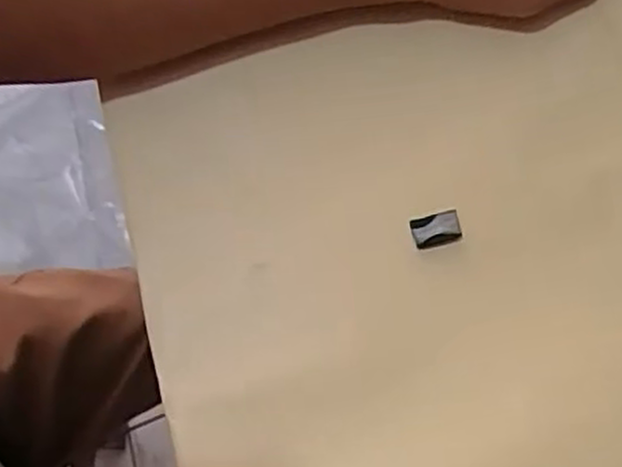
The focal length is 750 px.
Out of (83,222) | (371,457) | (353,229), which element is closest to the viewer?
(371,457)

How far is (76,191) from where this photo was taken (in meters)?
1.05

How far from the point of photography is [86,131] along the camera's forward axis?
3.350 feet

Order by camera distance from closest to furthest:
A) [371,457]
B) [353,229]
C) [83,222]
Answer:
1. [371,457]
2. [353,229]
3. [83,222]

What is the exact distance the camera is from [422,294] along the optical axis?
334 millimetres

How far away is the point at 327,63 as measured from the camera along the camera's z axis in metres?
0.38

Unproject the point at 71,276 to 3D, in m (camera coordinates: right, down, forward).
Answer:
(-0.200, 0.036, 0.629)

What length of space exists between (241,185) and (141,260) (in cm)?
5.9

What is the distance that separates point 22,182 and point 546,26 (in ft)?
2.72

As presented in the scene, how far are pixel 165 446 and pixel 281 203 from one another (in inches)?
34.51

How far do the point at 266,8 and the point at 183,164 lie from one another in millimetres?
85

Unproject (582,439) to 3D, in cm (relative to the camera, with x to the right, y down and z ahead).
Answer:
(11.4, 8.6, 31.3)

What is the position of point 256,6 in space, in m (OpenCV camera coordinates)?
(-0.026, -0.109, 0.361)

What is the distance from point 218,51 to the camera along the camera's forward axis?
0.37 meters

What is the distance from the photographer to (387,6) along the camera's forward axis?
0.38 metres

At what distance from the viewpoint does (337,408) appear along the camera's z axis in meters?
0.32

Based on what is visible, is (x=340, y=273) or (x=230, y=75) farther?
(x=230, y=75)

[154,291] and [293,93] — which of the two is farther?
[293,93]

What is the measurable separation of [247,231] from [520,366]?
0.14m

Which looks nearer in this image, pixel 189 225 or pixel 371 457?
pixel 371 457

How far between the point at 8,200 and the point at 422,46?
808mm

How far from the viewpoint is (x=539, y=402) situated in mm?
317

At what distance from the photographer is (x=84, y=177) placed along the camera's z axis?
104.7 cm
